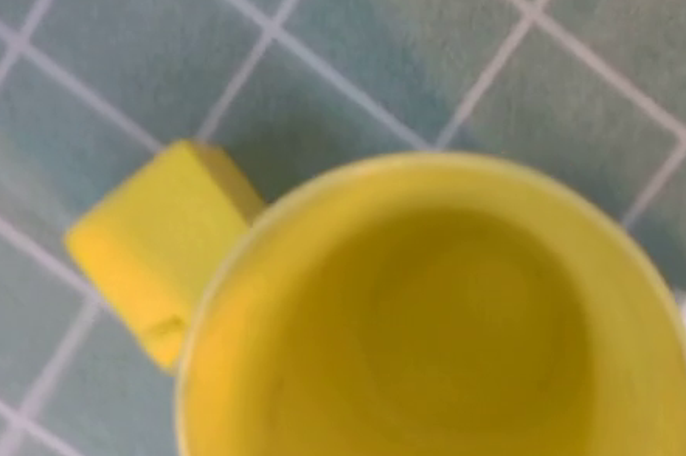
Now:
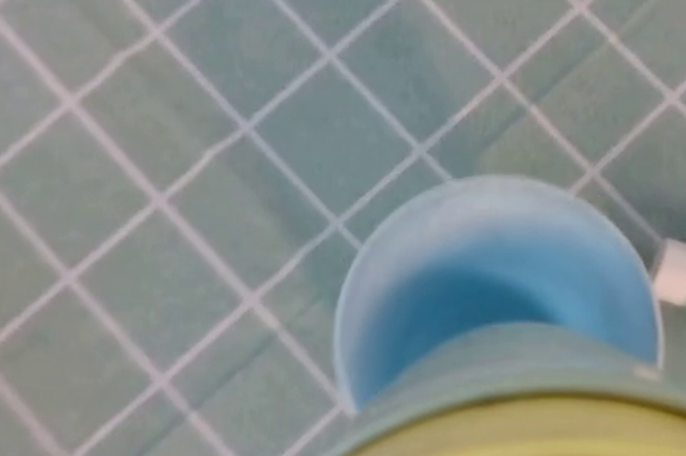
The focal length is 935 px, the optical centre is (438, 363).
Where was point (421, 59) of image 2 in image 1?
out of view
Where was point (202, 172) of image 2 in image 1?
out of view
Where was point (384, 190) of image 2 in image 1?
out of view
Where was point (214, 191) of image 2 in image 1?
out of view
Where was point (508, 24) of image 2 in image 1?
out of view
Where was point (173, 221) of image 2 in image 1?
out of view
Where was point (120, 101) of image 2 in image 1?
out of view
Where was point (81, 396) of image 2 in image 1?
out of view
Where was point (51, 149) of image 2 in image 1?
out of view
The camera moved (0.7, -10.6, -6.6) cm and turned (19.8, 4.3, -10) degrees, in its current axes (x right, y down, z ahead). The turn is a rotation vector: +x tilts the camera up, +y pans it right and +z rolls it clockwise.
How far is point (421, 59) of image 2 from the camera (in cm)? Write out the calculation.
In image 1: out of view, so can't triangulate
Depth: about 36.3 cm
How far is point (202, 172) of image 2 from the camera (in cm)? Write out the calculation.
In image 1: out of view, so can't triangulate
Depth: about 35.2 cm
